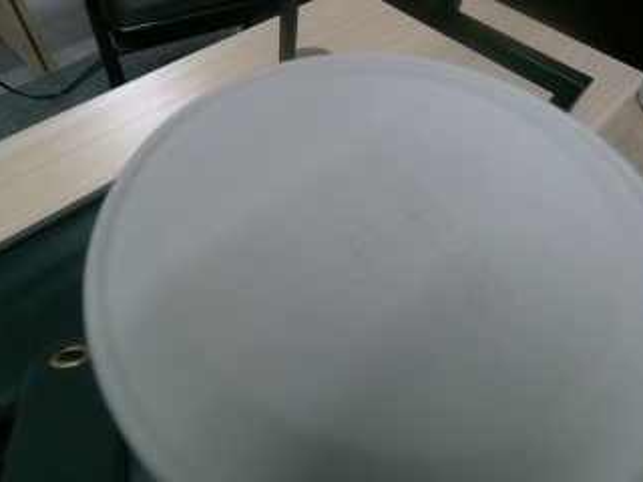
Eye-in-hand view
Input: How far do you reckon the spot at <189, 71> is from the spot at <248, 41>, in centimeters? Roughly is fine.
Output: About 7 cm.
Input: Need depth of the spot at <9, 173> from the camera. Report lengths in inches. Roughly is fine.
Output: About 13 in.
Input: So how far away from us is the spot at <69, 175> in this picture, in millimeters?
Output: About 326 mm.
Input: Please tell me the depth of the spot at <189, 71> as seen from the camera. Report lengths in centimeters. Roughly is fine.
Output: About 41 cm.
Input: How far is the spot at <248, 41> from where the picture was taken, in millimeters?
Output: About 444 mm.
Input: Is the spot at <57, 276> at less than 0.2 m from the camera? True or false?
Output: False.
